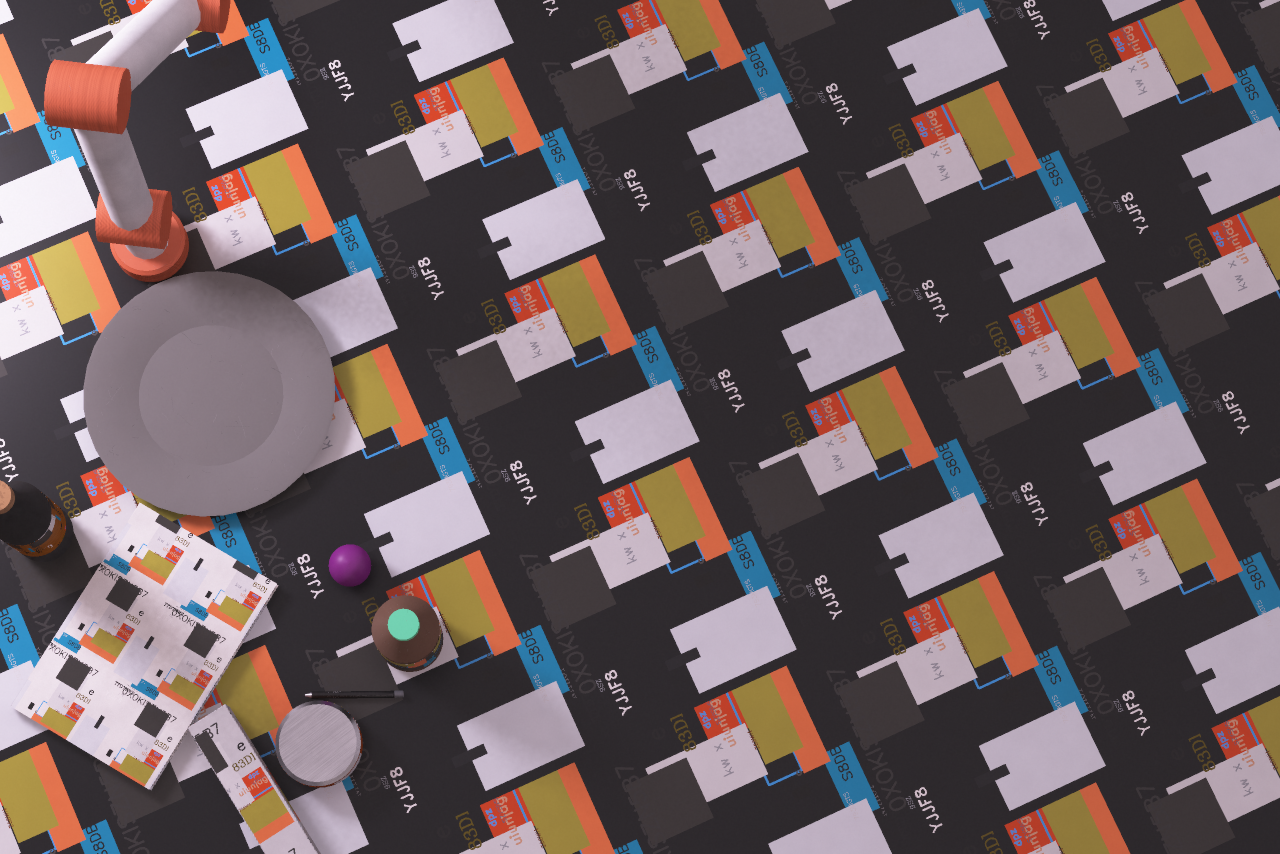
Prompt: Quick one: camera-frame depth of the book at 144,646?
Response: The distance from the camera to the book at 144,646 is 250 cm.

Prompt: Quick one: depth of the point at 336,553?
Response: The distance from the camera to the point at 336,553 is 250 cm.

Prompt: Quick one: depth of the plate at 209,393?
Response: The distance from the camera to the plate at 209,393 is 256 cm.

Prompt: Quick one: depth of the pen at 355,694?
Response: The distance from the camera to the pen at 355,694 is 250 cm.

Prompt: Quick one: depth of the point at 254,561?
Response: The distance from the camera to the point at 254,561 is 253 cm.

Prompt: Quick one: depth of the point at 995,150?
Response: The distance from the camera to the point at 995,150 is 265 cm.

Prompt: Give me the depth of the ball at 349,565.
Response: Seen from the camera, the ball at 349,565 lies at a depth of 249 cm.

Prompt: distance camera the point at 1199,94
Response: The z-distance from the camera to the point at 1199,94 is 267 cm.

